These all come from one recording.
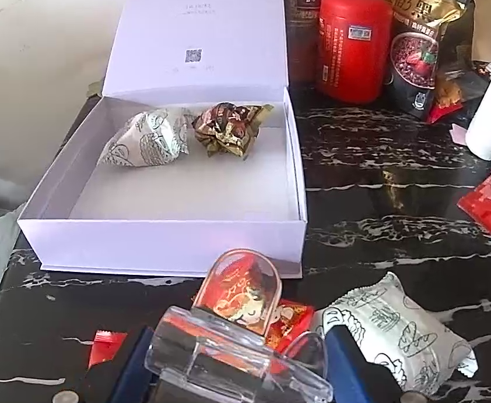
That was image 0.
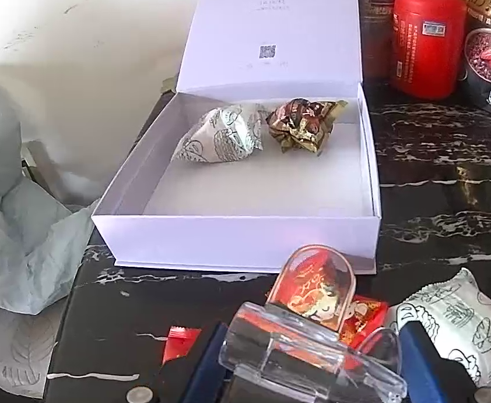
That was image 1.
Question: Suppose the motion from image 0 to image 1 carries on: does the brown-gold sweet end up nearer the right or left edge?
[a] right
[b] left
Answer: [a] right

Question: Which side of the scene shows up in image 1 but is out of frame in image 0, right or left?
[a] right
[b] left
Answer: [b] left

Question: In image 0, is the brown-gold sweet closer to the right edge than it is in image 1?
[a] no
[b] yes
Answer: [a] no

